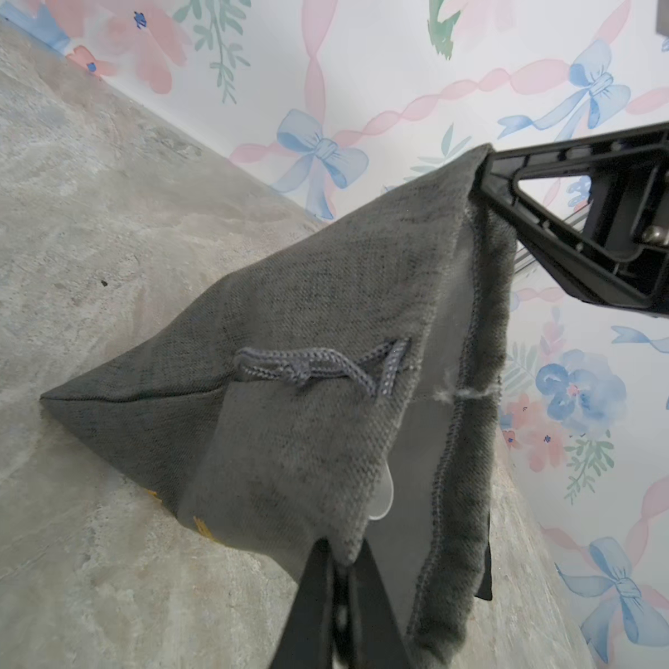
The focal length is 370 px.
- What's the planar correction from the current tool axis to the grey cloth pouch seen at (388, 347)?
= 0.5 inches to the right / 1.6 inches up
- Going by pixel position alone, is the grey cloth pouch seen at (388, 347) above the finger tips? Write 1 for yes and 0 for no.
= 1
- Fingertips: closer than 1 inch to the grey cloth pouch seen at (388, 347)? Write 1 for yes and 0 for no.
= 0
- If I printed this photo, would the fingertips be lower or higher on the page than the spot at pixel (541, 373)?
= lower
